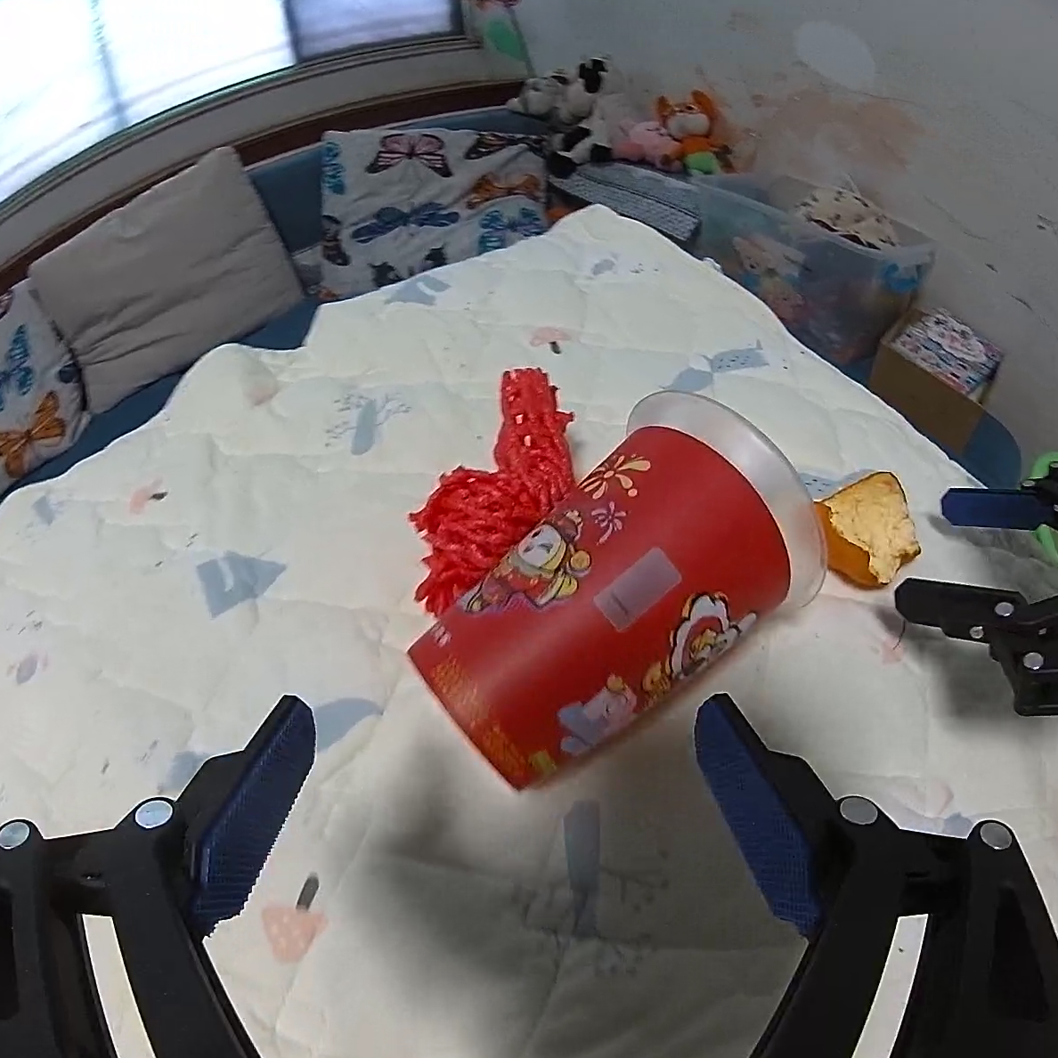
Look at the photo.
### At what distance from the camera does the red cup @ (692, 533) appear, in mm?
about 141 millimetres

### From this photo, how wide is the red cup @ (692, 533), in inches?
about 2.4 inches

